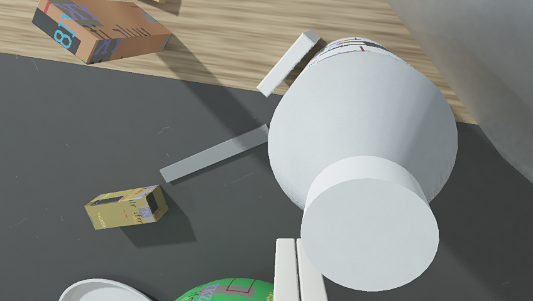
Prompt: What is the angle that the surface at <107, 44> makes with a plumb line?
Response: 0 degrees.

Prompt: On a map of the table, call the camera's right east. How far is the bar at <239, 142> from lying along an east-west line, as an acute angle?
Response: 27 degrees.

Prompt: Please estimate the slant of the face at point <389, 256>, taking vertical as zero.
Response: 90 degrees.

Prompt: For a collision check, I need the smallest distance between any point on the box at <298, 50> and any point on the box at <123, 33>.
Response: 0.083 m.

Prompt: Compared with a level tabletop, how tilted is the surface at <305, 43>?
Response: 0 degrees.

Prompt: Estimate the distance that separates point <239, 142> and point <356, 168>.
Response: 0.206 m.

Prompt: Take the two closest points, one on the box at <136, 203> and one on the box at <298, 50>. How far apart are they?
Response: 0.148 m.

